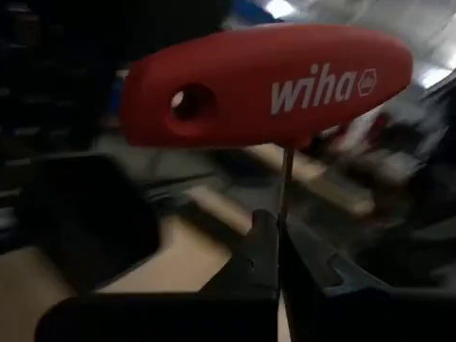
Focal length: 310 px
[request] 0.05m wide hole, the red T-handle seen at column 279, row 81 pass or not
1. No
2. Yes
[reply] 2.
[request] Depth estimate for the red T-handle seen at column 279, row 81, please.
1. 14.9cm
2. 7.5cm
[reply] 2.
